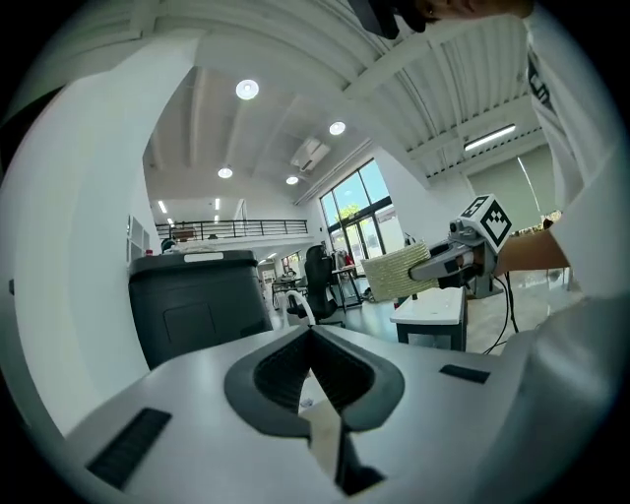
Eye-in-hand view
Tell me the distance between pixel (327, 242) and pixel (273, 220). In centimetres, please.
Straight line: 270.5 cm.
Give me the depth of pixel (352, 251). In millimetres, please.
That's 6029 mm.
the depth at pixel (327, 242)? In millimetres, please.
Close to 6957 mm.
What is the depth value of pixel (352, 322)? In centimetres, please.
198.9 cm, roughly.
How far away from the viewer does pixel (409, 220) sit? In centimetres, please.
Depth: 400.4 cm.
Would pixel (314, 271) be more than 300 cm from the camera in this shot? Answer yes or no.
No
